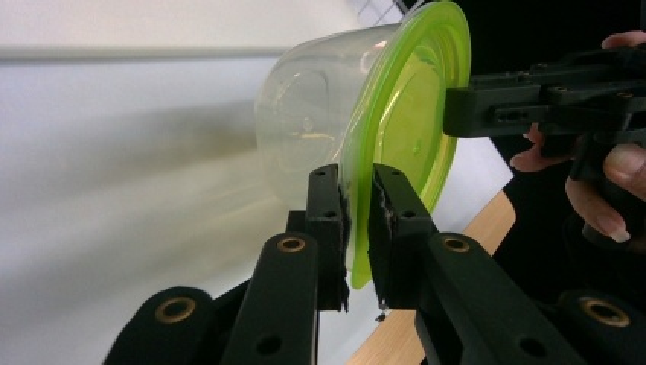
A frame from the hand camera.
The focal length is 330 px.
3D dist the spot at pixel (72, 154) to the spot at pixel (471, 262) (cm): 19
larger camera distance the spot at pixel (200, 40) or the spot at pixel (72, 154): spot at pixel (200, 40)
measured distance the spot at pixel (31, 238) to the spot at pixel (186, 272) (cm): 7
which nearer the spot at pixel (186, 272) vs the spot at pixel (471, 262): spot at pixel (471, 262)
the spot at pixel (31, 238) distance from lens (cm): 14
the spot at pixel (166, 75) observed depth (cm): 22
the spot at pixel (37, 96) distance from viewpoint (cm): 17
